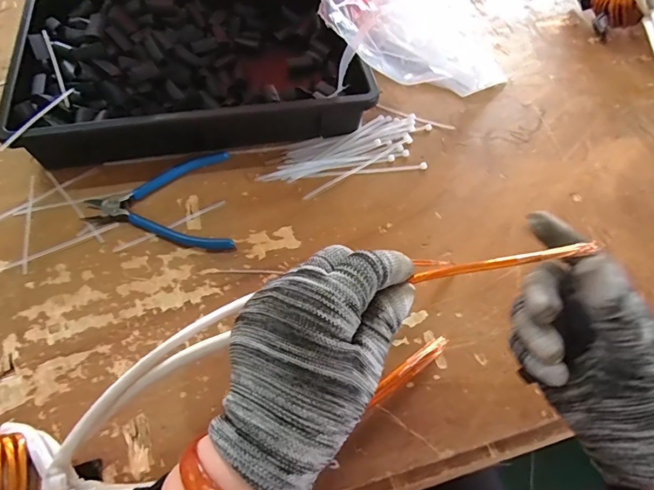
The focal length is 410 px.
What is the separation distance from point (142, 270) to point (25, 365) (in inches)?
4.56

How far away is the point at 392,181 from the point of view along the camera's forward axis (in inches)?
17.69

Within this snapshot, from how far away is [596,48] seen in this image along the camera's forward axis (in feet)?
1.926

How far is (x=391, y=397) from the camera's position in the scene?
34.0cm

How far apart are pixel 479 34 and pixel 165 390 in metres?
0.603

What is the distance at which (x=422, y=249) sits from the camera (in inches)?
16.31

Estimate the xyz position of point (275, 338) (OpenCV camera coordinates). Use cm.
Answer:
(-2.4, 4.3, 19.1)

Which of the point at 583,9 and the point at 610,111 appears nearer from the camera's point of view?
the point at 610,111

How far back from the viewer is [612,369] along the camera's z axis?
0.232m

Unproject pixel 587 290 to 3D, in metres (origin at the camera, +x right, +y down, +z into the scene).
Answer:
(0.138, 0.024, 0.224)

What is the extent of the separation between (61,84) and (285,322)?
0.404 m

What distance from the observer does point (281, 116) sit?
426 millimetres

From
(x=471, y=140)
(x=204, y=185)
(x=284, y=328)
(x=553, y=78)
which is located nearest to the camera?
(x=284, y=328)

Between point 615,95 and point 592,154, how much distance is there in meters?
0.119

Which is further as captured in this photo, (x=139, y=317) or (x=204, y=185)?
(x=204, y=185)

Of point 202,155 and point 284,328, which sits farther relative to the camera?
point 202,155

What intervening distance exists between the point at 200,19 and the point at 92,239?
0.308 m

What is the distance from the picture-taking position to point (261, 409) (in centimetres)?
18.9

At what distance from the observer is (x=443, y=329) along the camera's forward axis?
1.220 ft

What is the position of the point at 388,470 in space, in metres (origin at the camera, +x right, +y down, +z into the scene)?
(0.045, 0.169, 0.315)

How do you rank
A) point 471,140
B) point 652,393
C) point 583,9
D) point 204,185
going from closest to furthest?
1. point 652,393
2. point 204,185
3. point 471,140
4. point 583,9

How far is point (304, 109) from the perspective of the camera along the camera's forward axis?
422 mm

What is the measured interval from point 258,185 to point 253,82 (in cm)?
15.0
